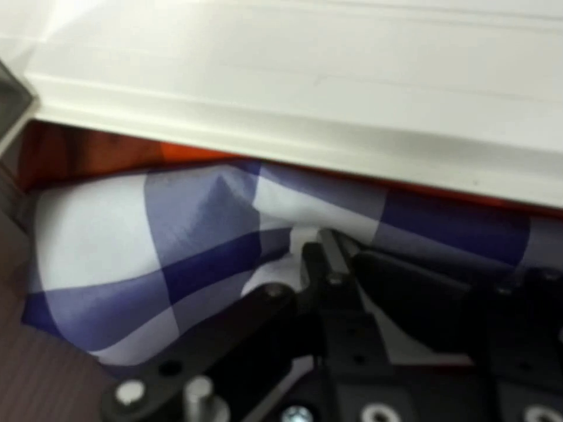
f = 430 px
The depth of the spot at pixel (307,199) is 15.1 cm.
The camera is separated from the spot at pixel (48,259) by 17.2 cm.
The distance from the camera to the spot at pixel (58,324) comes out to 17.3 cm.
